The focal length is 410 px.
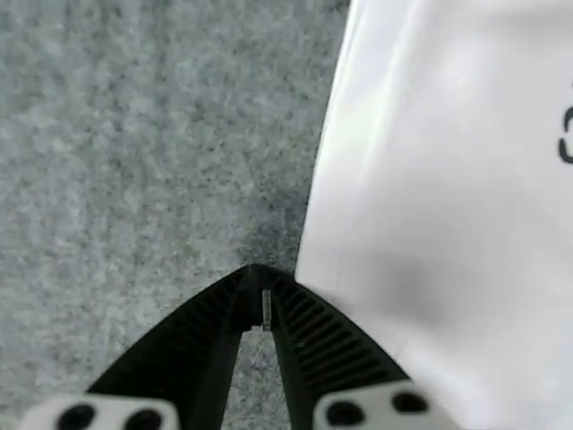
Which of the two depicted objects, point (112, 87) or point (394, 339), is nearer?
point (112, 87)

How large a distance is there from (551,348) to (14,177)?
0.167 metres

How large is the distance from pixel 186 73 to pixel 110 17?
22mm

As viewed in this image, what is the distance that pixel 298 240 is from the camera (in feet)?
0.395

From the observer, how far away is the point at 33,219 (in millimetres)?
119

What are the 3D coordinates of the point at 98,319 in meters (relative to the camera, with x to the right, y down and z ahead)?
(-0.057, 0.035, 0.131)

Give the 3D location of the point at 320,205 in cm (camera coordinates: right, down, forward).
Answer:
(1.3, -0.2, 11.5)

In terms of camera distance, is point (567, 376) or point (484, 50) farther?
point (567, 376)

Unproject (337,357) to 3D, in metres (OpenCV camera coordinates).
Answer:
(0.013, 0.032, 0.089)

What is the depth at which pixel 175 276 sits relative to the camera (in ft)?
0.409

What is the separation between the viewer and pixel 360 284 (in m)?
0.123

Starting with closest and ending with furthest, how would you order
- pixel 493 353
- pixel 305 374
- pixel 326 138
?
pixel 305 374
pixel 326 138
pixel 493 353

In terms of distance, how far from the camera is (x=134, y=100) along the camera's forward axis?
4.19 inches

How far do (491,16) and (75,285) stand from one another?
13.6 centimetres

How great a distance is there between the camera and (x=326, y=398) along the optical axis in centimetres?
7.5

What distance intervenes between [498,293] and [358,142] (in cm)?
6.3

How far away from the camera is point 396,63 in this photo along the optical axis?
10.1cm

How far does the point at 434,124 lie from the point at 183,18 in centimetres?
6.8

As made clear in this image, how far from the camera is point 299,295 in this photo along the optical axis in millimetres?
111

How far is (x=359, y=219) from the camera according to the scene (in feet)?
0.380

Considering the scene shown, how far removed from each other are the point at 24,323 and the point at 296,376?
0.097 meters

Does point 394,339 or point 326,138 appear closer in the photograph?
point 326,138

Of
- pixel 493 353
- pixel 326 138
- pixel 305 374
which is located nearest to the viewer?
pixel 305 374
